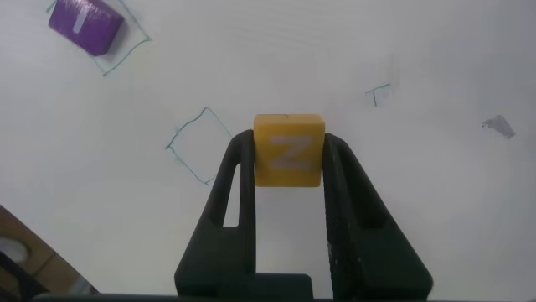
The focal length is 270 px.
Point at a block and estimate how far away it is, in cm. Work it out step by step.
Position in the image: (287, 133)
Endpoints: (289, 115), (289, 186)
Size in pixels = 186 − 115 = 71 px
Physical size ≈ 3.3 cm
Distance from the camera = focal length × physical size / size in pixels = 270 × 3.3 / 71 = 12.5 cm
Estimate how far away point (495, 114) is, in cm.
21.0
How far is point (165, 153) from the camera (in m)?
0.221
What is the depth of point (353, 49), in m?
0.188
